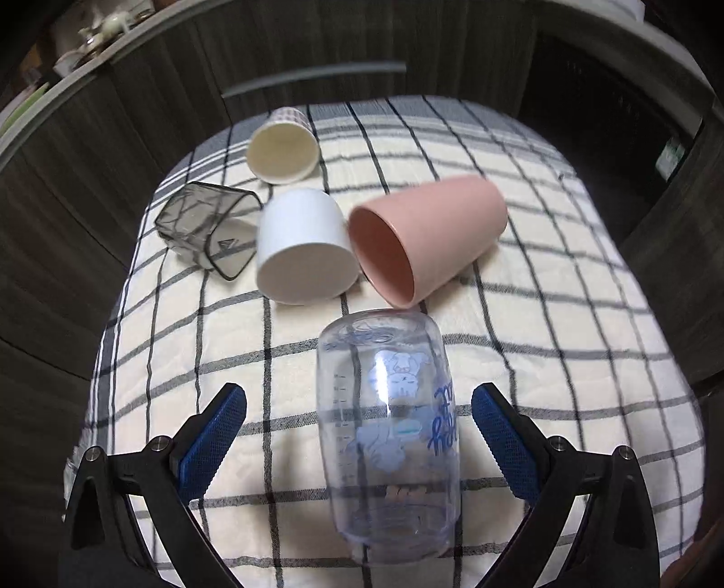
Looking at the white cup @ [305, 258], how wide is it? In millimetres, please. 58 millimetres
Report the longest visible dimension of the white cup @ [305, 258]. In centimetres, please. 8.2 centimetres
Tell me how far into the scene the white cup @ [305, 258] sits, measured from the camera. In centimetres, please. 16.2 centimetres
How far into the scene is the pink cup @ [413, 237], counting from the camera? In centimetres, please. 14.6 centimetres
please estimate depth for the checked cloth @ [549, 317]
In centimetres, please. 19.1 centimetres
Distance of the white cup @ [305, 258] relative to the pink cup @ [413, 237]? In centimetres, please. 6.4 centimetres
